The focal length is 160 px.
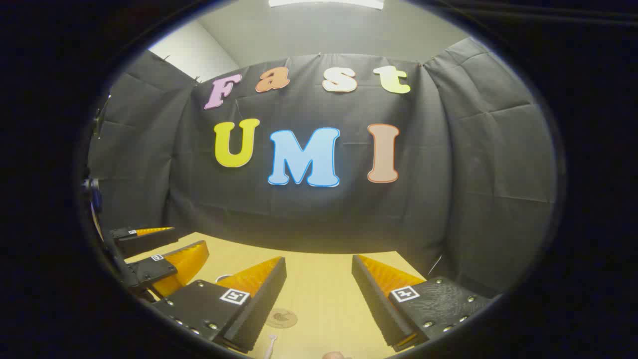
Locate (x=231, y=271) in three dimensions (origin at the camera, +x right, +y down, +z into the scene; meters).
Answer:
(-0.346, 0.391, 0.464)

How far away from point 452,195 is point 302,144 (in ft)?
2.68

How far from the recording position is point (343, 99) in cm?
70.9

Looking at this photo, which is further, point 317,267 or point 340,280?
point 317,267

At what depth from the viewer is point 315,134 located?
2.354 ft

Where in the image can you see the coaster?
(282, 317)

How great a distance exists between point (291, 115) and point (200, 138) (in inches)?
26.72

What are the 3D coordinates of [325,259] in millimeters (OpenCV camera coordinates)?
(30, 397, 664)

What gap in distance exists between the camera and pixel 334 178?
27.61 inches

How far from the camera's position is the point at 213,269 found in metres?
0.45

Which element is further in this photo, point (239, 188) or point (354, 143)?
point (239, 188)

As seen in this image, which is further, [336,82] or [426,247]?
[336,82]

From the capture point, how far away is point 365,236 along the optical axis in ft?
2.35

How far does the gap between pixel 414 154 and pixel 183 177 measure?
56.72 inches

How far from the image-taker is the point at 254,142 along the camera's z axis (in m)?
0.79

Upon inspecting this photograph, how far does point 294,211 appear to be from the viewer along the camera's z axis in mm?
759

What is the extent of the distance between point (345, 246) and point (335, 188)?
0.34 m

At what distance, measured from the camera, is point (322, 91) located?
727 mm
